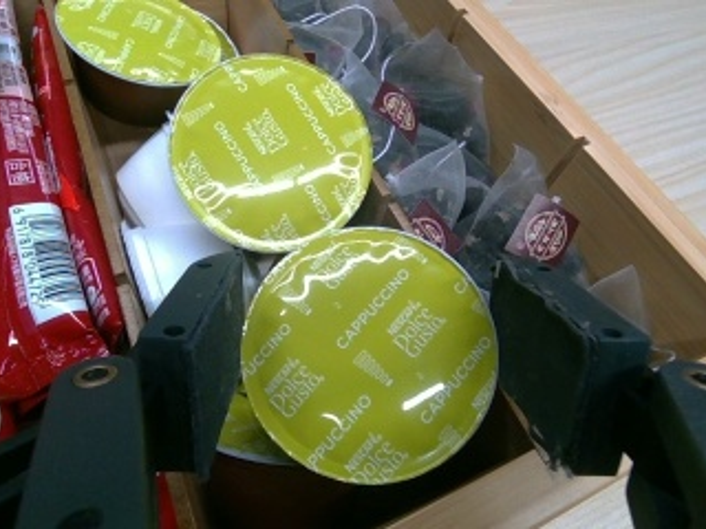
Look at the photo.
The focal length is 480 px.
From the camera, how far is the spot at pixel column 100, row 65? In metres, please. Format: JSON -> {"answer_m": 0.145}
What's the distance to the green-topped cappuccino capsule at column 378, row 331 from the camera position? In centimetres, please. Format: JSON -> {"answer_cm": 8.5}
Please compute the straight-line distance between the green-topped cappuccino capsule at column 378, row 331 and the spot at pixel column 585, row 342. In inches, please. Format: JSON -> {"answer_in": 1.3}
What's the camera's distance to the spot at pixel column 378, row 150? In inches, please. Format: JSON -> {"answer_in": 6.1}
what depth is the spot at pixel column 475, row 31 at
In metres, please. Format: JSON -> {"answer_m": 0.177}
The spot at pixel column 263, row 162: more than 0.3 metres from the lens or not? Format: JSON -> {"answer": false}
